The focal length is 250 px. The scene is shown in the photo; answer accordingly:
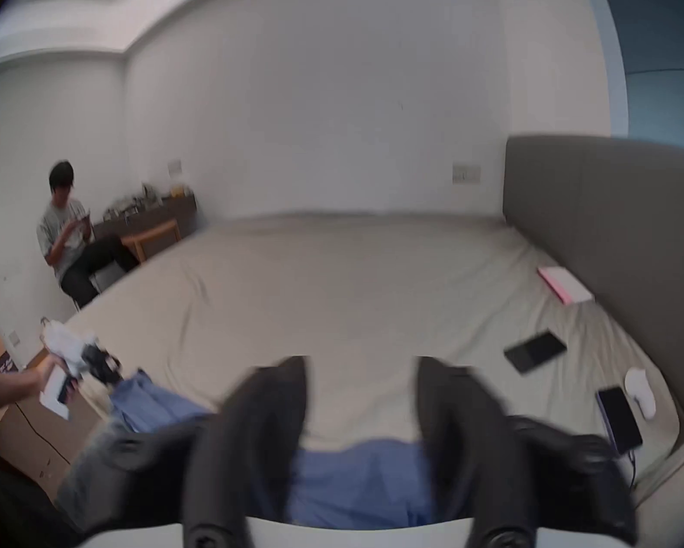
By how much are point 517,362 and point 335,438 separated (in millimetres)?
399

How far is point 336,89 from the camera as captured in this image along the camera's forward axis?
1173 mm

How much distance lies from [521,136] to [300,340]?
1366 mm

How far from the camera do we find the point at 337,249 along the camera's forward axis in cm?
104.5

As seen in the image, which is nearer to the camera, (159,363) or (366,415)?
(366,415)

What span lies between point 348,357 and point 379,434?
193 millimetres

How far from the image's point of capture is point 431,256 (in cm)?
89.6

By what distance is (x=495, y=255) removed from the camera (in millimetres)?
855

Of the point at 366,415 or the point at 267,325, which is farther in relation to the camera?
the point at 267,325

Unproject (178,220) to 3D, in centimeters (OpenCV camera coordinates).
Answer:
(-125.5, -37.8, 158.3)

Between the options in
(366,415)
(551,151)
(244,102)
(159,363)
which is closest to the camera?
(366,415)

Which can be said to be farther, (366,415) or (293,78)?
(293,78)

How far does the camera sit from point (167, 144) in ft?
5.072

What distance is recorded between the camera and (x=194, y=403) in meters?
0.415

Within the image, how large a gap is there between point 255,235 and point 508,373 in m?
1.291

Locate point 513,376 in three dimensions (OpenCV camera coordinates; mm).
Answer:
(344, 218, 394)

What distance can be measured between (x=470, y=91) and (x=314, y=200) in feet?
3.917

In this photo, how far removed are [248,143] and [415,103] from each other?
43.27 inches

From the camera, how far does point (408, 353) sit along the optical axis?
0.509 metres

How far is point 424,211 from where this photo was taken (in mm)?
1425

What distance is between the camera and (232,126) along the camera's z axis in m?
1.393

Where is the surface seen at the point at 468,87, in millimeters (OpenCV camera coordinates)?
(705, -1055, 994)

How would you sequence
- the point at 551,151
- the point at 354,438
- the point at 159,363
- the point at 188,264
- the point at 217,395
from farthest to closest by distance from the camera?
the point at 188,264 > the point at 551,151 > the point at 159,363 > the point at 217,395 > the point at 354,438
